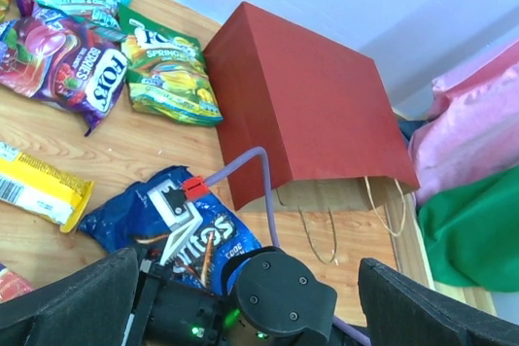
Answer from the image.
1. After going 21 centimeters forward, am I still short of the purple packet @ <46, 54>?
Yes.
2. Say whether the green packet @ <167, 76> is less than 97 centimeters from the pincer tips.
Yes.
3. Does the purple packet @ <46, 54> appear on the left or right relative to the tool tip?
Left.
